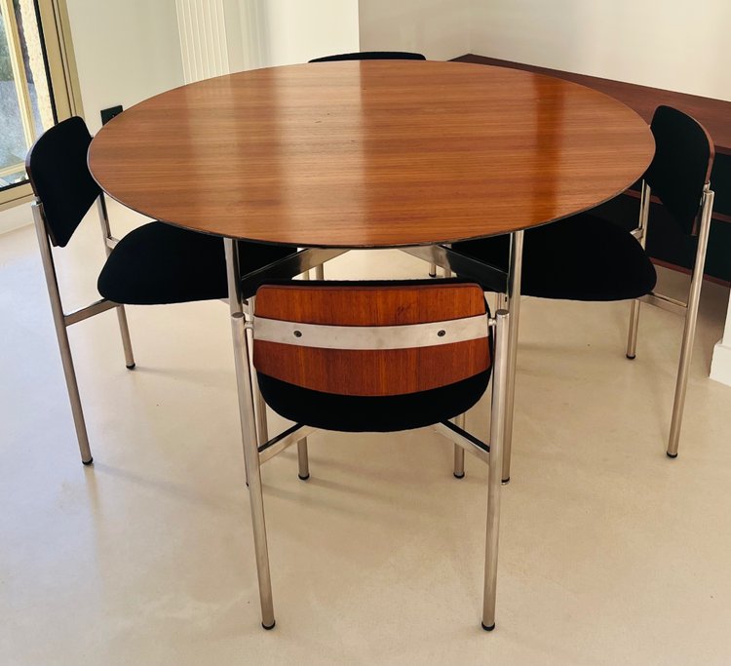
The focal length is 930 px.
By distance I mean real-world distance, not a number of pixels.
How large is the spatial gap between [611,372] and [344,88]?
3.56 feet

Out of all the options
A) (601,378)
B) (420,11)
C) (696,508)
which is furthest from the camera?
(420,11)

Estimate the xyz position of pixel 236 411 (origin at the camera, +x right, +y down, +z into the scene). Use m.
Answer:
(-0.35, 0.21, 2.51)

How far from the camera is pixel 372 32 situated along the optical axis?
3482 millimetres

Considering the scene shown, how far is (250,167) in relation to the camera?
192cm

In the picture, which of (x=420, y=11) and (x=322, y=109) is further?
(x=420, y=11)

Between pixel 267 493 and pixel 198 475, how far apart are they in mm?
197

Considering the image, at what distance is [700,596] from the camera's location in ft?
6.21

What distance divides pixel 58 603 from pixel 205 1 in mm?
2764

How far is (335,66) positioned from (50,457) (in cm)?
134

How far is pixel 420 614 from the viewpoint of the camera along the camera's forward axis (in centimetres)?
186

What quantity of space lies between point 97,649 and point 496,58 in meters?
2.80

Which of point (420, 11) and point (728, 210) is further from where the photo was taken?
point (420, 11)

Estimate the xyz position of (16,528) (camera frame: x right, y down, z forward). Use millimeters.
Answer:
(-793, 445, 2113)

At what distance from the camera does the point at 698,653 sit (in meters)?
1.76

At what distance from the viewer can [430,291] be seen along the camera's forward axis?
1.46 metres

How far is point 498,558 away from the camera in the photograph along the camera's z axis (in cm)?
200

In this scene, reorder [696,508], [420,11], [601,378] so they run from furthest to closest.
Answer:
[420,11] > [601,378] > [696,508]

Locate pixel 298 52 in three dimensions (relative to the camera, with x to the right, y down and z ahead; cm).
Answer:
(-27, -112, 373)

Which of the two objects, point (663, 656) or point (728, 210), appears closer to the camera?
point (663, 656)

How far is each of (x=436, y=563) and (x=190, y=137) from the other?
1088 millimetres

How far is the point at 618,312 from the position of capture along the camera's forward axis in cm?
295

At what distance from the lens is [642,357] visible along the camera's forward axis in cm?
271
